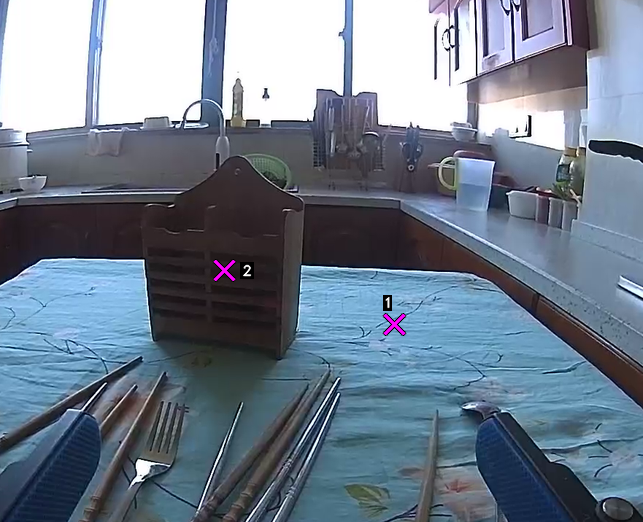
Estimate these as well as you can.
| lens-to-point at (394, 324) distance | 512 mm. |
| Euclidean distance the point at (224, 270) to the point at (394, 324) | 212 mm. |
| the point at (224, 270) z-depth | 409 mm. |
